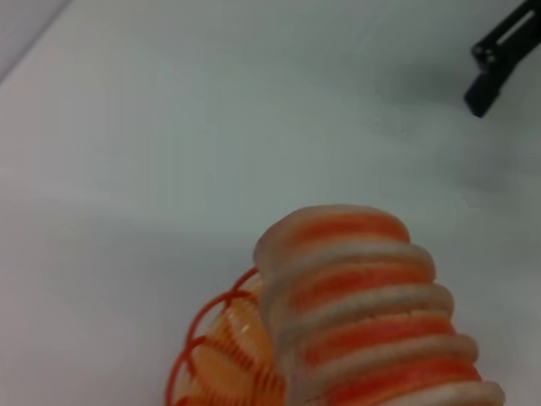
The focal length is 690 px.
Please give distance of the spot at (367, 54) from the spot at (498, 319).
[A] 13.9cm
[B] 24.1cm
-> [B]
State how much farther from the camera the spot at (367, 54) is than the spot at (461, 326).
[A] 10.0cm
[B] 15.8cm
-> [B]
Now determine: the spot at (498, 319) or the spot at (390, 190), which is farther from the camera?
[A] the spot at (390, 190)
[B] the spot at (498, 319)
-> [A]
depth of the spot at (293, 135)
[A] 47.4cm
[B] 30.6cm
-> [A]
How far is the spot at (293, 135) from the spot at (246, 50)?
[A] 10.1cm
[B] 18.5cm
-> [A]
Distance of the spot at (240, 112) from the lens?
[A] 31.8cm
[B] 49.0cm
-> [B]
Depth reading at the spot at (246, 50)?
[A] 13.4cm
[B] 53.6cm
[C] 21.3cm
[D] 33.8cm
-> [B]
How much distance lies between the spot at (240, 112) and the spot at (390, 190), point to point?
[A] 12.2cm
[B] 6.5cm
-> [A]
